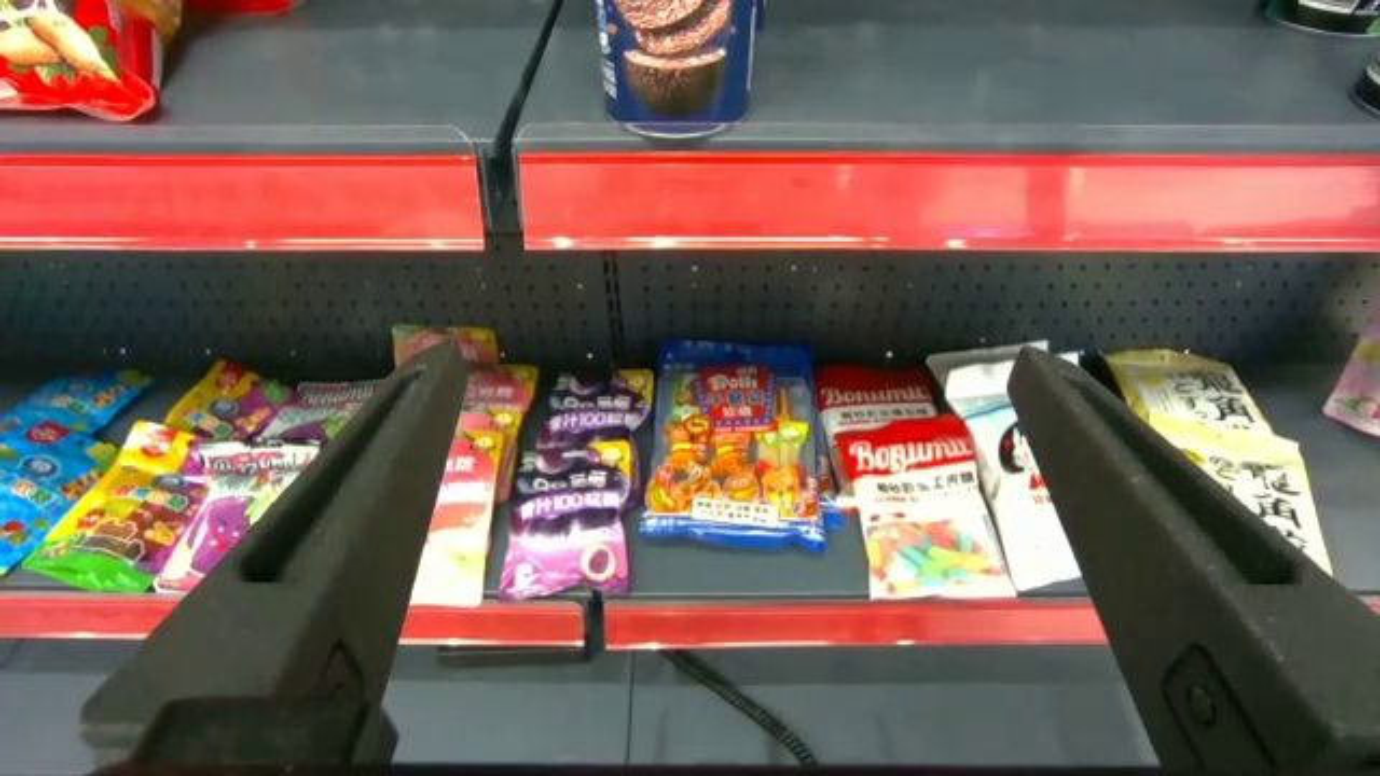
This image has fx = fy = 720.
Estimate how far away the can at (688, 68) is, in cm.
30.0
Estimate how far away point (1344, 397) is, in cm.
73.7
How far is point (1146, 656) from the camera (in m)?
0.097
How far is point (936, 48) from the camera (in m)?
0.372
